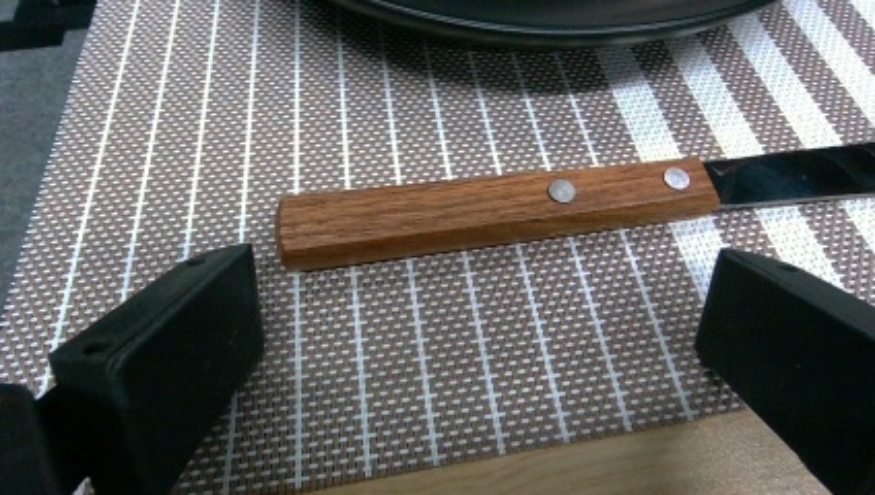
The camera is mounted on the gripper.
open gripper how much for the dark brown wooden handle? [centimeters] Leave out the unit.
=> 1.4
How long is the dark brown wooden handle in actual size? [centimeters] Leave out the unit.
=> 9.6
